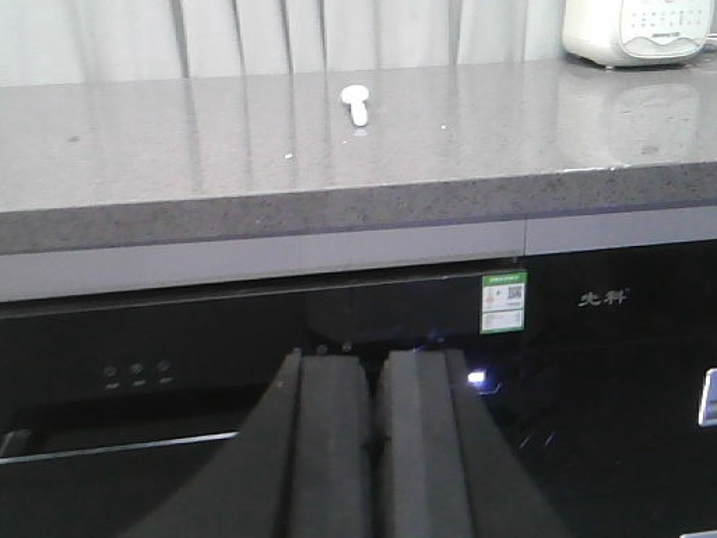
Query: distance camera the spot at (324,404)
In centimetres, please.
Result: 10.3 cm from the camera.
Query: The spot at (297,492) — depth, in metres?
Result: About 0.086 m from the camera.
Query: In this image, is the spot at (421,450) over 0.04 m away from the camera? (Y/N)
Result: Y
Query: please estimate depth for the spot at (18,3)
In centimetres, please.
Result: Its depth is about 113.7 cm.
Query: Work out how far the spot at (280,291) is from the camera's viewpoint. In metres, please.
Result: Roughly 0.663 m from the viewpoint.
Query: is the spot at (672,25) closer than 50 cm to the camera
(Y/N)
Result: N
